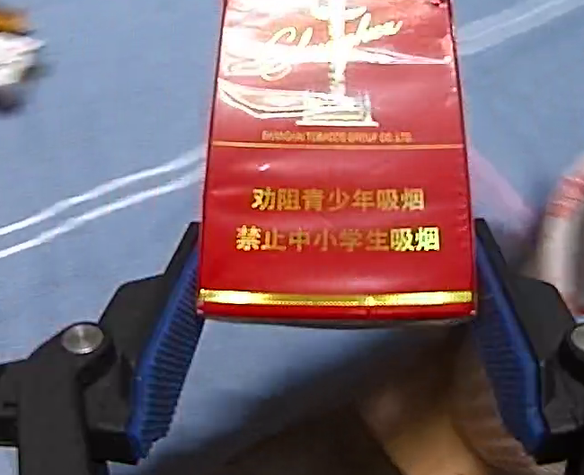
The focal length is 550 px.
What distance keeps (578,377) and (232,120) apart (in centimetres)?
8.2

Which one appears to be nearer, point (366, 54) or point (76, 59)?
point (366, 54)

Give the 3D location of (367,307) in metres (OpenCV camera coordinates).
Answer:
(0.014, 0.014, 0.106)

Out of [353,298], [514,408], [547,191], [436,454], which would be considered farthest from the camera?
[436,454]

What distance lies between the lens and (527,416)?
7.1 cm

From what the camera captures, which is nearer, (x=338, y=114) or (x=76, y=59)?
(x=338, y=114)

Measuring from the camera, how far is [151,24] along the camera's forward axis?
368 mm

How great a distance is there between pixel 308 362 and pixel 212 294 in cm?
17.6

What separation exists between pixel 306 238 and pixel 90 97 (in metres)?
0.27

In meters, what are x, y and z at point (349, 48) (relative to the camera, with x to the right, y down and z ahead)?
(0.012, -0.041, 0.114)

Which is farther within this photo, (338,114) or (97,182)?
(97,182)

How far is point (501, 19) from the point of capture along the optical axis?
41.5 cm

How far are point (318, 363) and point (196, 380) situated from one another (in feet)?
0.20

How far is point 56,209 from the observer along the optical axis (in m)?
0.29

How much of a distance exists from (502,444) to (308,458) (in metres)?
0.31

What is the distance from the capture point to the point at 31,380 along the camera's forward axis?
0.07 meters

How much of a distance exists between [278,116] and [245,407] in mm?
184

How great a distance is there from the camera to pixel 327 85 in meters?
0.11

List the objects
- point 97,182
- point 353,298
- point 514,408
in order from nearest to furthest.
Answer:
point 514,408 → point 353,298 → point 97,182

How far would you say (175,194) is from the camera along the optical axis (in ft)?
1.00

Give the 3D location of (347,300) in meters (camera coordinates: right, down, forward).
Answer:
(0.010, 0.012, 0.106)

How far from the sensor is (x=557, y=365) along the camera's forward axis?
7.5cm

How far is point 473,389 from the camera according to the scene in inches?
18.49
